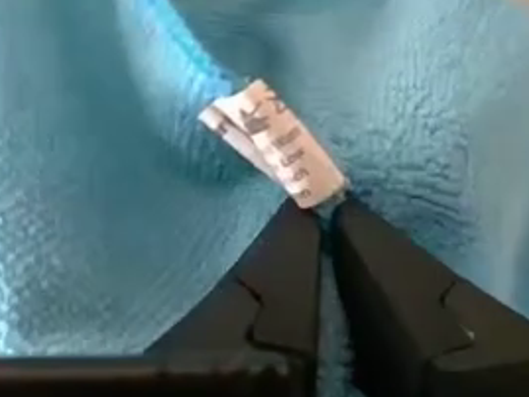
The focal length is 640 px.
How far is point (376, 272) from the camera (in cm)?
7.7
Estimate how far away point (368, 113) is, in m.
0.128
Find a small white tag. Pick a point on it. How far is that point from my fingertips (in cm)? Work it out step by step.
Where the fingertips would meet: at (332, 228), depth: about 11.0 cm
Small white tag: at (274, 142), depth: about 10.9 cm
Ahead = object depth - fingertip depth = 10.9 - 11.0 = -0.1 cm
Right of the fingertips: about -1.0 cm
Down from the fingertips: about -1.5 cm
Total distance = sqrt(ahead^2 + right^2 + down^2) = sqrt((-0.1)^2 + (-1.0)^2 + (-1.5)^2) = 1.8 cm
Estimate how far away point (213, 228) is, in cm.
12.4
